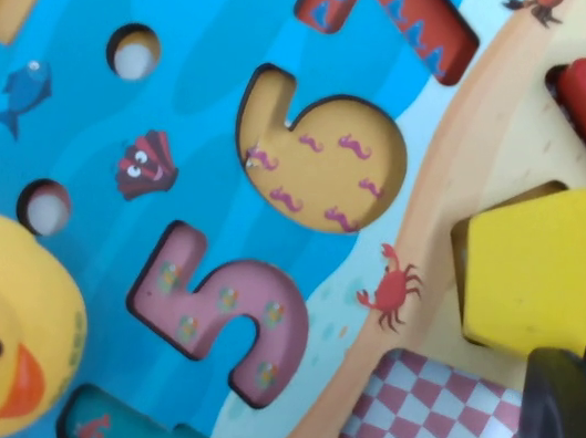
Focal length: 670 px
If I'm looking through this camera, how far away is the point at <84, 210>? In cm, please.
13.0 centimeters.

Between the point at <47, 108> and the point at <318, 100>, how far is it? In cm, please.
5.3 centimeters.

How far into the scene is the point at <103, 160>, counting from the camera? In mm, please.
130 millimeters.

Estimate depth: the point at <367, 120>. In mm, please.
127 millimeters.

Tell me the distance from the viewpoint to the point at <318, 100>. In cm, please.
12.6 centimeters.

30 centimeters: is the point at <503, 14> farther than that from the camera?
No.

